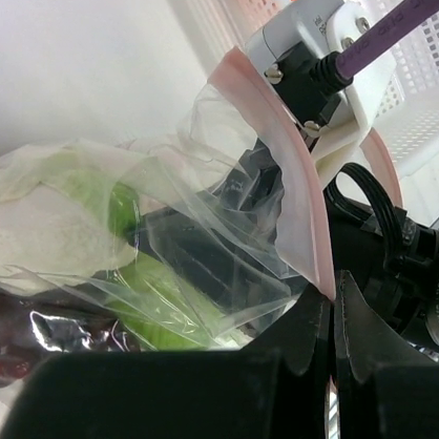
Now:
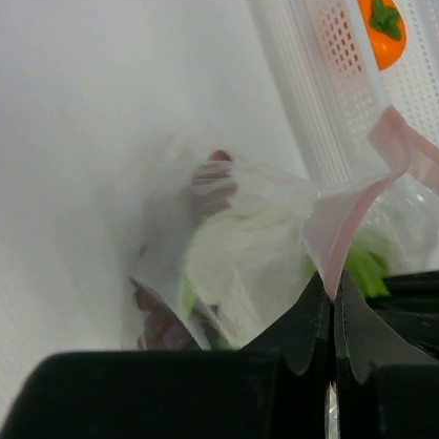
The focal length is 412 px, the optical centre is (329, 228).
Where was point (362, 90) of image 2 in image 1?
hidden
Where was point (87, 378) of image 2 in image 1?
on the gripper
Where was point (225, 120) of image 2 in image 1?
[132, 82]
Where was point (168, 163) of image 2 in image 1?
[73, 140]
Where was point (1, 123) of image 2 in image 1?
out of view
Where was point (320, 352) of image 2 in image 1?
on the gripper
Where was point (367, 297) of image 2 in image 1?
moved
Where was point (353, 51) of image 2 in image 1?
out of view
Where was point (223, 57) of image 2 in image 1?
[116, 7]
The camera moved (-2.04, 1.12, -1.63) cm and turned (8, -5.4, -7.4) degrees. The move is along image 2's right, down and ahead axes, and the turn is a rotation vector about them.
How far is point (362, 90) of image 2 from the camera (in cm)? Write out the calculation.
Match in image 1: hidden, so can't triangulate
Depth by eye ≈ 39.8 cm
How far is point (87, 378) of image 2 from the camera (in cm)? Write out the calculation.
Match in image 1: it moves with the camera, so can't triangulate
Depth by eye ≈ 3.3 cm
